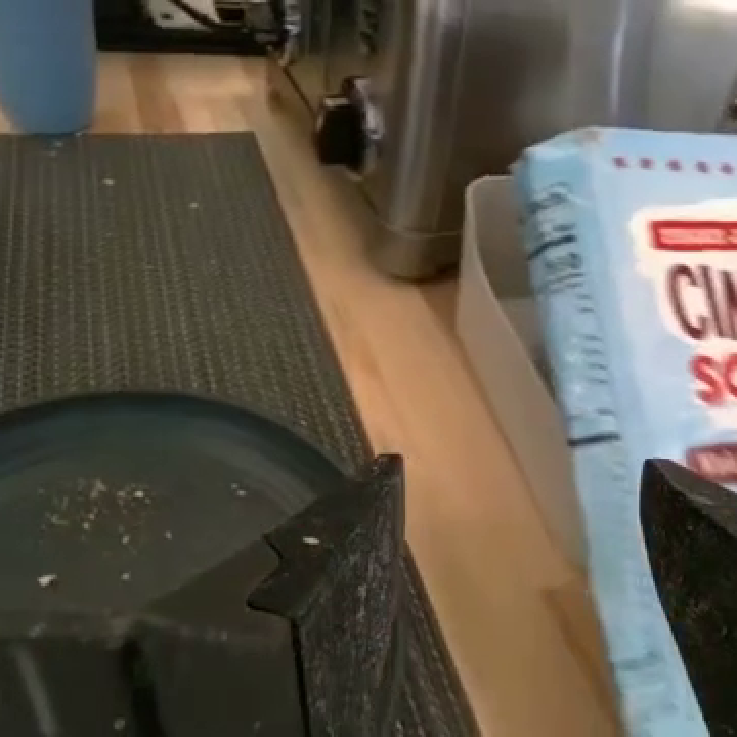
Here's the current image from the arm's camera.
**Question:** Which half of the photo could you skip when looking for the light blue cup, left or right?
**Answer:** right

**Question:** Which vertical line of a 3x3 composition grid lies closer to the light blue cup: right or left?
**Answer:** left

